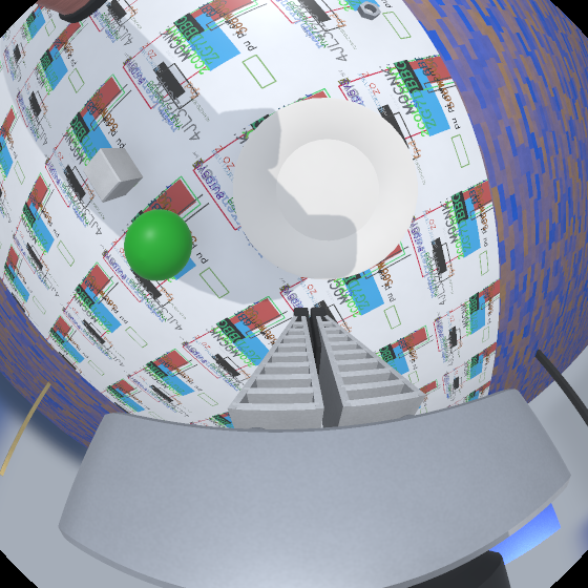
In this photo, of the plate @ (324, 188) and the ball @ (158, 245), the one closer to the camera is the ball.
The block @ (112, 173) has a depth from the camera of 150 mm.
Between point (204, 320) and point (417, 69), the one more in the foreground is point (417, 69).
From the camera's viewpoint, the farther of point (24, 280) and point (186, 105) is point (24, 280).
